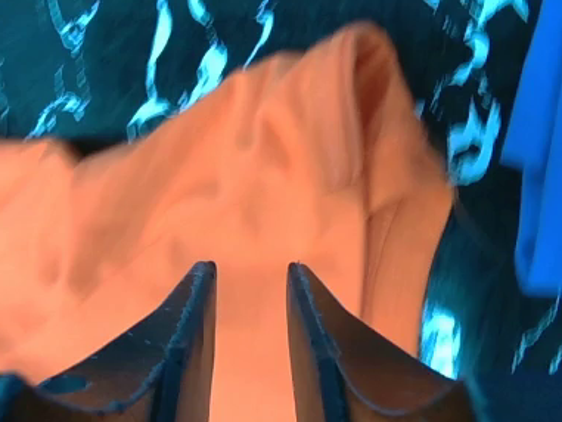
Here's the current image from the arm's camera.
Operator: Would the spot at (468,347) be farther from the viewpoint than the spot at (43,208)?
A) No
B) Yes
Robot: A
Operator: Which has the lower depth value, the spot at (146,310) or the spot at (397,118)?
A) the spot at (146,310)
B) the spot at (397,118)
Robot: B
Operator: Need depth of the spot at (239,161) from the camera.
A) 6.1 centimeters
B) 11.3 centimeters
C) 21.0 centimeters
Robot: C
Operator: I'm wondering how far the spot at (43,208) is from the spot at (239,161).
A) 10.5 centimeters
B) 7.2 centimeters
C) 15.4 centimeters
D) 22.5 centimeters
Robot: A
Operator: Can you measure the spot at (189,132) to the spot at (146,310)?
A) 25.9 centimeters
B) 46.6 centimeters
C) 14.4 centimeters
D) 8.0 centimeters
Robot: D
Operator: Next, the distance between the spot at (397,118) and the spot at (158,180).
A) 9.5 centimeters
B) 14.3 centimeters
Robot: A
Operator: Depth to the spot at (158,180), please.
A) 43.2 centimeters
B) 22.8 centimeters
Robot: B
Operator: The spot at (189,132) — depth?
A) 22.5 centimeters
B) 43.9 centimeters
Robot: A
